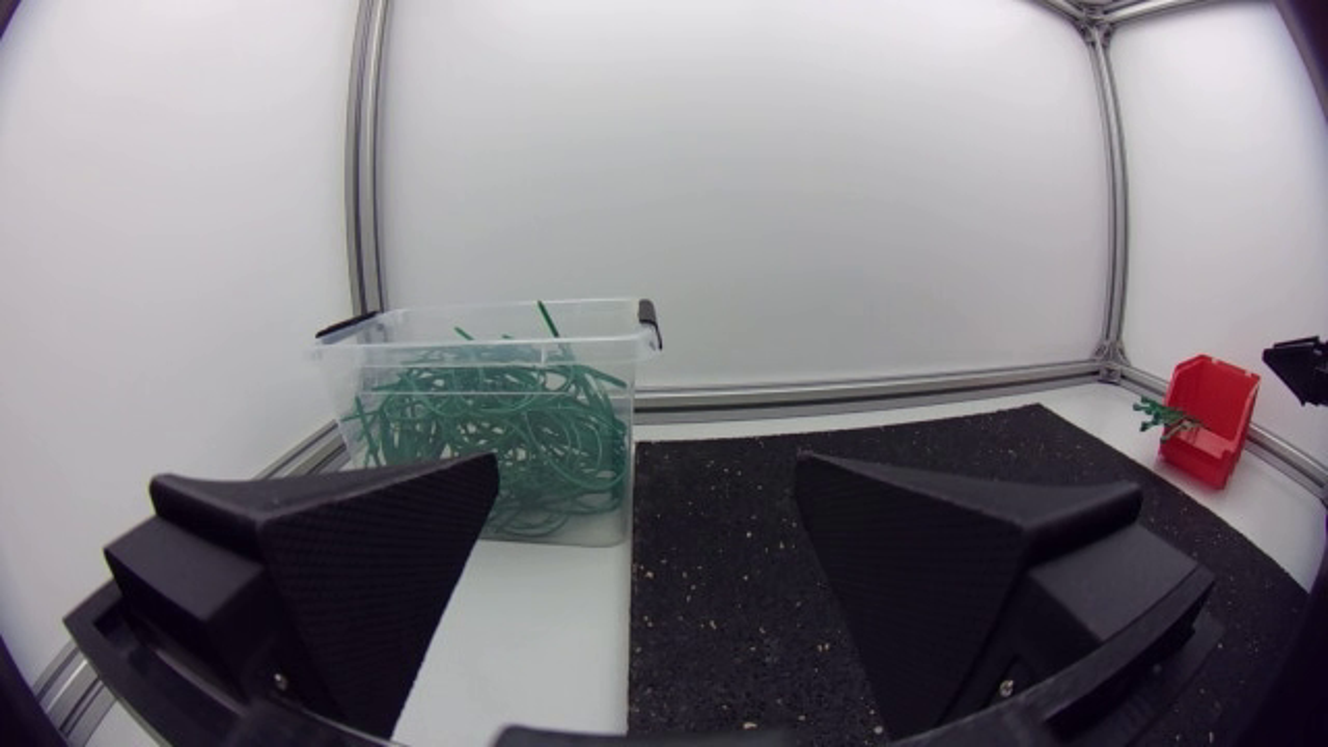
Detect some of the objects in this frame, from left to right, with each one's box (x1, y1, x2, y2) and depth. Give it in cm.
1. clear plastic bin: [315, 299, 662, 546]; 30.6 cm
2. black speckled mat: [629, 407, 1305, 745]; 24.9 cm

